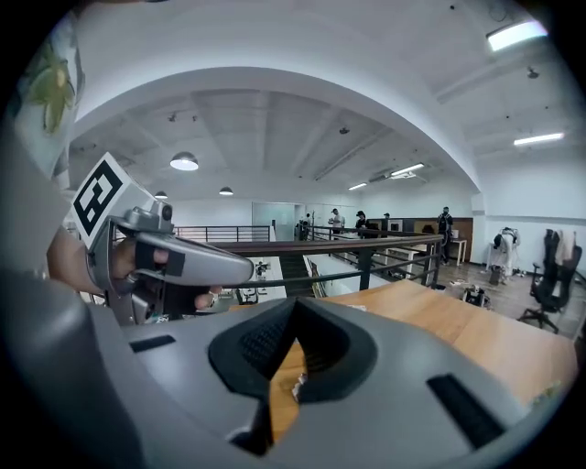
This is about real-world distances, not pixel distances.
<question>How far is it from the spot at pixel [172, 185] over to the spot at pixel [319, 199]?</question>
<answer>They're about 7.1m apart.</answer>
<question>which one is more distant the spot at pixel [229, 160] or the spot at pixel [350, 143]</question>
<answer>That would be the spot at pixel [229, 160].</answer>
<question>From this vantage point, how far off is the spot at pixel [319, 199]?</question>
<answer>It's roughly 6.7m from the lens.</answer>
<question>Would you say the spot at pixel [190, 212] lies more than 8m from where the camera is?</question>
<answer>No.</answer>
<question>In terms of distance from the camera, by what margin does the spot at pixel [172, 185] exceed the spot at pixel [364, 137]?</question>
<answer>The spot at pixel [172, 185] sits 1.6m further back.</answer>
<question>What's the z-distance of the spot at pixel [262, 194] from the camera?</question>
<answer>It's about 6.2m away.</answer>
